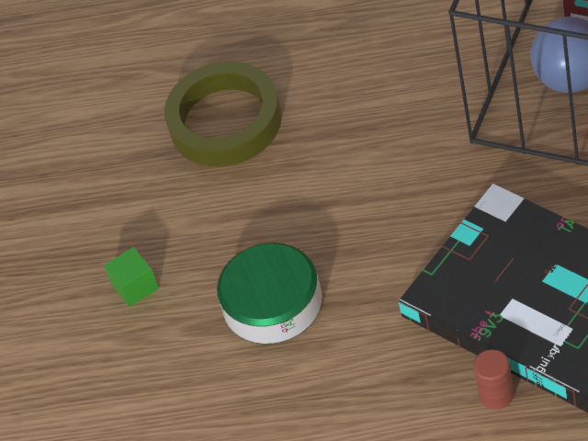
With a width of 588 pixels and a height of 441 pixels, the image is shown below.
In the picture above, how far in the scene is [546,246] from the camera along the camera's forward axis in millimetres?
1885

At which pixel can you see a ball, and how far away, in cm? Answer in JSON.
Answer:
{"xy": [554, 57], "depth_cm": 196.3}

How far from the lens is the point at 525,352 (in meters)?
1.826

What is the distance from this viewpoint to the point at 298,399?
73.32 inches

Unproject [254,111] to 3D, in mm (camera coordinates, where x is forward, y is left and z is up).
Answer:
(2056, 35, 98)

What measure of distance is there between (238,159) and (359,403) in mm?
283

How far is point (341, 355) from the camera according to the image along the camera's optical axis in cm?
188.1

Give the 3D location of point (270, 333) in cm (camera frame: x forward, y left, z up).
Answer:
(188.3, 1.9, -9.4)

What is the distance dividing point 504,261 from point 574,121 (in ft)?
0.447

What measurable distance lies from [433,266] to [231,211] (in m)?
0.203

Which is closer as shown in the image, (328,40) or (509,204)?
(509,204)

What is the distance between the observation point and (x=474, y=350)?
6.087 ft

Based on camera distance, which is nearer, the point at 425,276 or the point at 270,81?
the point at 425,276

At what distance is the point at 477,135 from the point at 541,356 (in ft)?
0.846

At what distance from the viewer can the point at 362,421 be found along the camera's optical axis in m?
1.839

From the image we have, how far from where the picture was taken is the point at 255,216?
1.983 meters

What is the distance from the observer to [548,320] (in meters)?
1.840
